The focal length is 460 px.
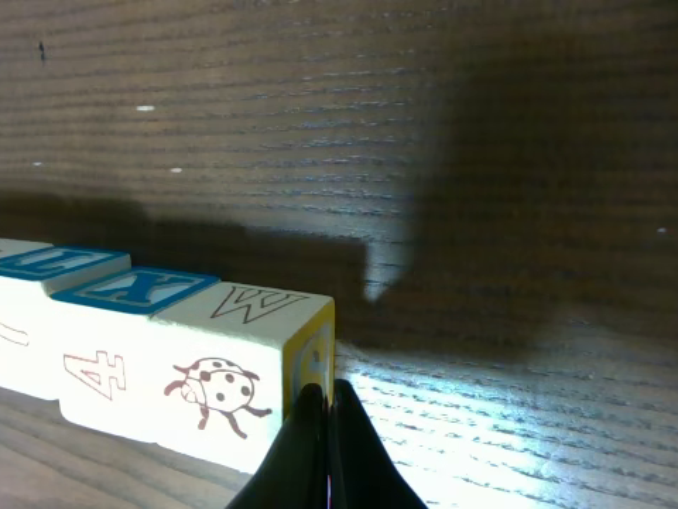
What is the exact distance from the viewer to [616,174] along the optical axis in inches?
3.37

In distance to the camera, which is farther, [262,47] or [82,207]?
[82,207]

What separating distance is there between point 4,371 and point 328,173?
9.0 cm

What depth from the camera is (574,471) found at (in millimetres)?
100

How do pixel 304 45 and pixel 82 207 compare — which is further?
pixel 82 207

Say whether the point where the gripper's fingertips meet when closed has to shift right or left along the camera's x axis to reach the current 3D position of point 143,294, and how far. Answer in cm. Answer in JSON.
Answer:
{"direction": "left", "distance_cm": 4.0}

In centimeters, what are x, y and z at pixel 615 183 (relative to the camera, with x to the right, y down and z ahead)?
(5.1, -1.3, 8.6)

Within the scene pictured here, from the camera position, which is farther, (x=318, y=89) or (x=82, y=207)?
(x=82, y=207)

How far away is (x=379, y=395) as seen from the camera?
111mm

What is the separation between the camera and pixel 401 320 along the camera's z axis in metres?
0.10

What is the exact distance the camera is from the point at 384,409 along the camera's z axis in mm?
111

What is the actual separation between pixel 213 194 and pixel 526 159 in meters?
0.07

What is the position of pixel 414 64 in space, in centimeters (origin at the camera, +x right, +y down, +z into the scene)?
(1.5, -3.8, 9.2)

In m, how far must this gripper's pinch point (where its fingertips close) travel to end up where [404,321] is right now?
0.03

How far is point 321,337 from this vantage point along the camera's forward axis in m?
0.10

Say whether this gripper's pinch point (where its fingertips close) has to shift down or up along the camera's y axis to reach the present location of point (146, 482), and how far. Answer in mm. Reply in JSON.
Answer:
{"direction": "down", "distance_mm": 39}

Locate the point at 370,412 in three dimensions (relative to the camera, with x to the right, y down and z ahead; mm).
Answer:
(8, 38, 112)

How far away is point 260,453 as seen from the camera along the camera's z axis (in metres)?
0.09

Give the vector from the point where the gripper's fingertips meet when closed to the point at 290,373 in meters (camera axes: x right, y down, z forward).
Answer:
(-0.005, -0.013, -0.011)

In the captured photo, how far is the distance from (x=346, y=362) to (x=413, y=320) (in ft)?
0.07

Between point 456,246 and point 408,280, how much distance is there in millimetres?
13

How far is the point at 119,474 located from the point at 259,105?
12.7cm

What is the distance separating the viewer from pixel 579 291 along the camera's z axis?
92mm

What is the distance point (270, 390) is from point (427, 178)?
0.173ft

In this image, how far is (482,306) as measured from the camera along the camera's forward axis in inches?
3.88
